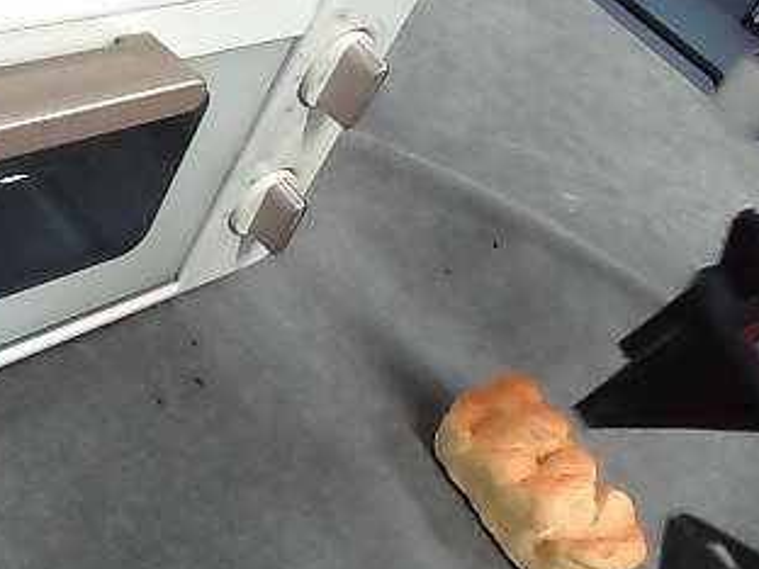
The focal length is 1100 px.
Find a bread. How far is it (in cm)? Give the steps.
Pixel: (565, 528)
Edges: (488, 529), (585, 451)
Size in pixels = sqrt((585 - 488)^2 + (529 - 451)^2) = 124 px
Physical size: about 5.6 cm
Distance from the camera = focal length * physical size / size in pixels = 1100 * 5.6 / 124 = 49.7 cm
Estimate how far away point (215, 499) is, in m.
0.463
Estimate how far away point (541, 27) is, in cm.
89.7
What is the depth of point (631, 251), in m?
0.723
